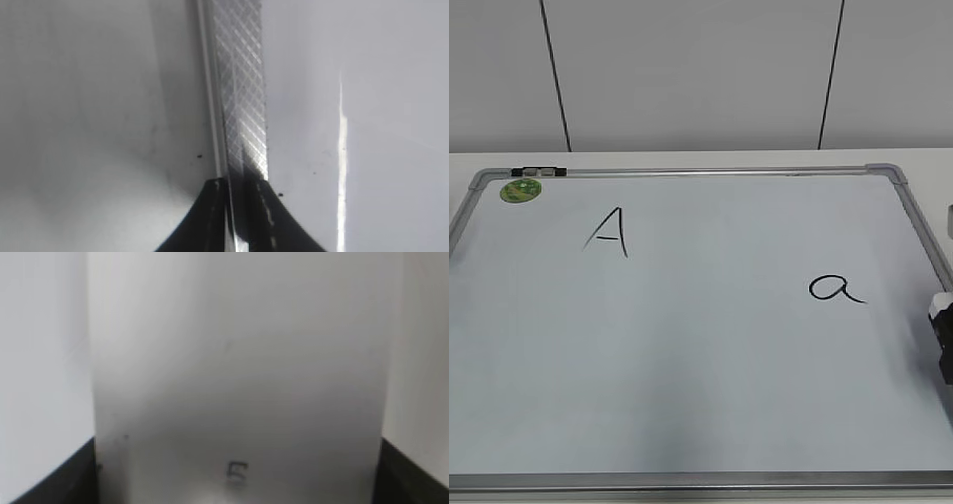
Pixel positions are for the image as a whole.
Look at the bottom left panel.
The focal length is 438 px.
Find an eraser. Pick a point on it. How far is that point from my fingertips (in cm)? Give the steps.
Where the fingertips would meet: at (232, 453), depth ≈ 12.1 cm
Eraser: at (243, 361), depth ≈ 8.5 cm
Ahead = object depth − fingertip depth = 8.5 − 12.1 = -3.6 cm
Right of the fingertips ≈ 0.3 cm
Down from the fingertips ≈ -2.6 cm
Total distance = √(ahead² + right² + down²) = √((-3.6)² + 0.3² + (-2.6)²) = 4.5 cm
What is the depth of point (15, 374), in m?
0.176
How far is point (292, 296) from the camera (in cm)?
8.2
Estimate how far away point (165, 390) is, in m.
0.086
